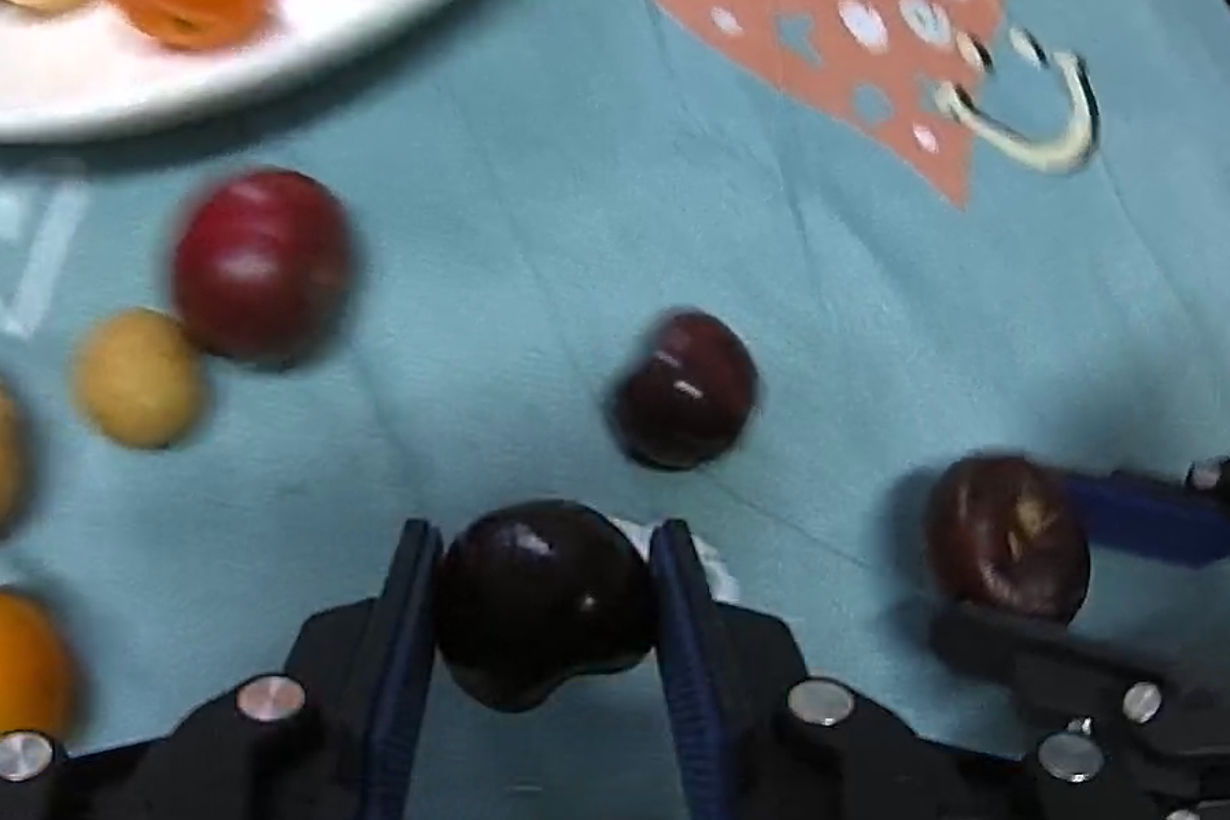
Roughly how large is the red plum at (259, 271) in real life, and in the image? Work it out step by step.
Real size ≈ 3.9 cm
Opposite edges: (230, 360), (293, 171)
Size in pixels = √((293 − 230)² + (360 − 171)²) = 199 px
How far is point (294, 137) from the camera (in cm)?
19.3
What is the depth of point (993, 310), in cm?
21.0
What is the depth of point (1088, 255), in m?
0.224
